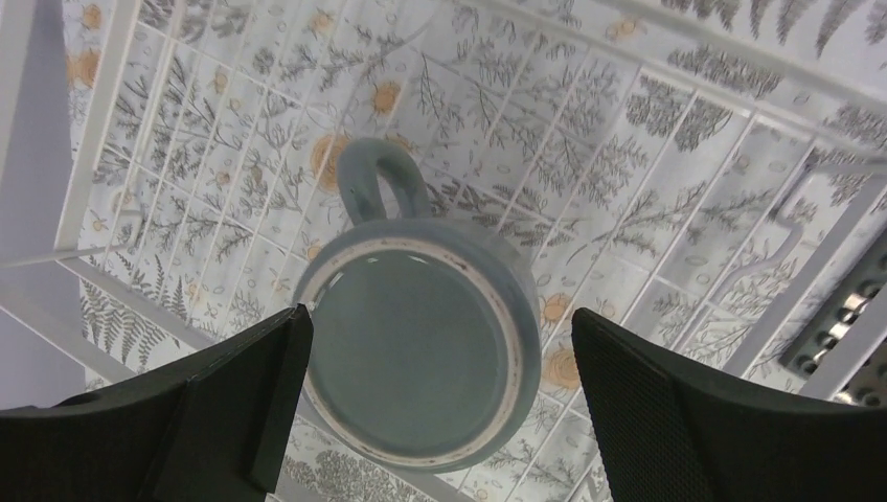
With respect to the fingertips, the dish rack at (x=509, y=88) shows up on the right side of the frame.
toward the ribbed grey-white ceramic mug, the camera-relative depth direction for the dish rack at (x=509, y=88): closer
In this shot, the vertical image direction of the dish rack at (x=509, y=88) with respect to the ribbed grey-white ceramic mug is up.
